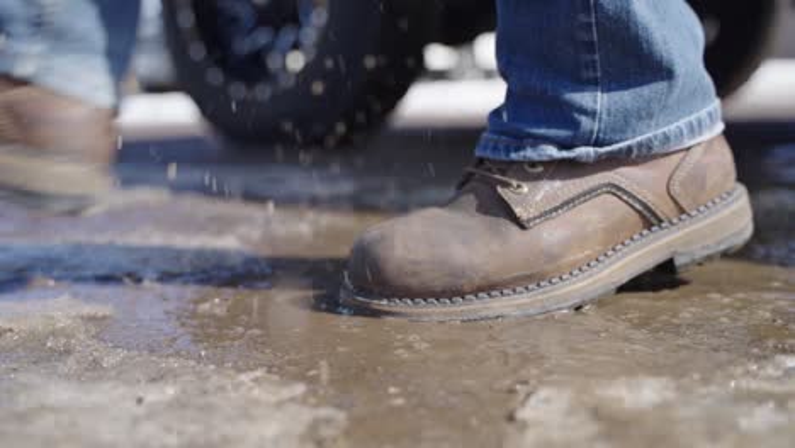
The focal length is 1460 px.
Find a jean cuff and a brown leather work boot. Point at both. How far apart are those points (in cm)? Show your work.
Jean cuff: at (619, 150), depth ≈ 103.9 cm
Brown leather work boot: at (549, 236), depth ≈ 103.6 cm
Offset in the image plane ≈ 8.0 cm
Depth offset = 103.9 - 103.6 = 0.3 cm
Total distance = √(offset in the image plane² + depth offset²) = √(8.0² + 0.3²) = 8.0 cm
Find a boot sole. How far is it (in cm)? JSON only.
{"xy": [592, 275], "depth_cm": 103.9}
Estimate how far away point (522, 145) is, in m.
1.046
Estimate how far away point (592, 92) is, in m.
1.021
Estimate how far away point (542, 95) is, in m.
1.030
